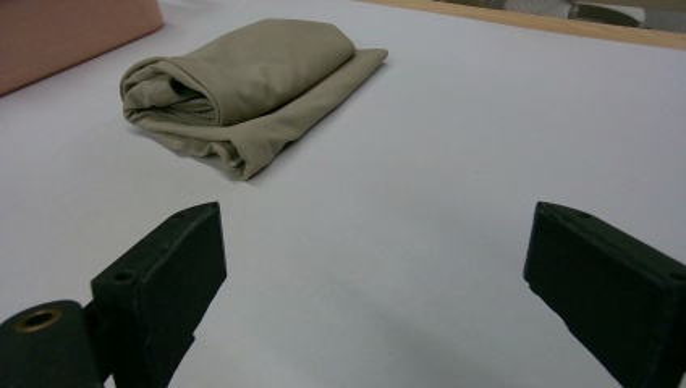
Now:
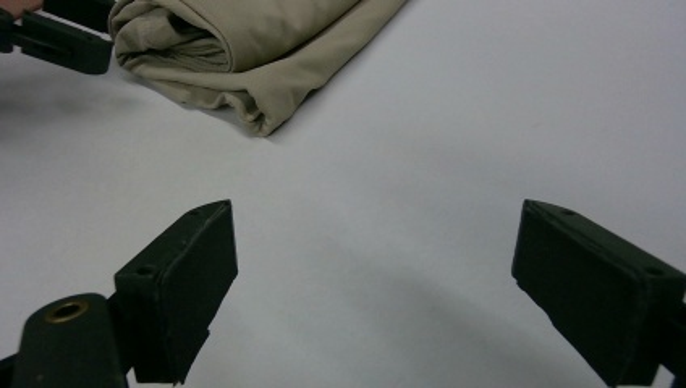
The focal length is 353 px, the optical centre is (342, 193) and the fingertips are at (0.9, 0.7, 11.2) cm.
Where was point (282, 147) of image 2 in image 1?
[260, 189]
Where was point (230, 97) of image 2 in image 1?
[217, 147]
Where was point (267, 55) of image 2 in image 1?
[251, 112]
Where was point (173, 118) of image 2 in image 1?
[168, 164]
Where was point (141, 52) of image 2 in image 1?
[145, 108]
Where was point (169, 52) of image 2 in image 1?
[169, 109]
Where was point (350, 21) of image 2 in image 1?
[324, 87]
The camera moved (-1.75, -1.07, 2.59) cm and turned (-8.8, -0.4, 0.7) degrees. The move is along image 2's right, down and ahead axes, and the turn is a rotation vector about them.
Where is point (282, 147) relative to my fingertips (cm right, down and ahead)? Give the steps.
Same point in image 1: (260, 189)
Lens distortion: small
Corrected for the turn = (260, 189) rotated by (8.8, 0.4, -0.7) degrees = (261, 135)
Disparity in x = 261 - 282 = -21 px
Pixels from centre = 261 - 342 = -81 px
Depth = (focal length × move right - pixels from centre × move ahead) / disparity = (353 × (-1.75) - (-81) × 2.59) / (-21) = (-617.75 - (-209.79)) / (-21) = -407.96 / (-21) = 19.4 cm
Right of the camera = (x - centre x) × depth / focal length = (282 - 342) × 19.4 / 353 = -3.3 cm
Down from the camera = (y - centre y) × depth / focal length = (147 - 193) × 19.4 / 353 = -2.5 cm
From the fingertips = (right, down, depth) - fingertips = (-3.3, -2.5, 19.4) - (0.9, 0.7, 11.2) = (-4.2, -3.2, 8.2) cm
Between the fingers? no
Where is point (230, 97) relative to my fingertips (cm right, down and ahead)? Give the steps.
Same point in image 1: (217, 147)
Lens distortion: small
Corrected for the turn = (217, 147) rotated by (8.8, 0.4, -0.7) degrees = (215, 92)
Disparity in x = 215 - 230 = -15 px
Pixels from centre = 215 - 342 = -127 px
Depth = (focal length × move right - pixels from centre × move ahead) / disparity = (353 × (-1.75) - (-127) × 2.59) / (-15) = (-617.75 - (-328.93)) / (-15) = -288.82 / (-15) = 19.3 cm
Right of the camera = (x - centre x) × depth / focal length = (230 - 342) × 19.3 / 353 = -6.1 cm
Down from the camera = (y - centre y) × depth / focal length = (97 - 193) × 19.3 / 353 = -5.2 cm
From the fingertips = (right, down, depth) - fingertips = (-6.1, -5.2, 19.3) - (0.9, 0.7, 11.2) = (-7.0, -5.9, 8.1) cm
Between the fingers? no
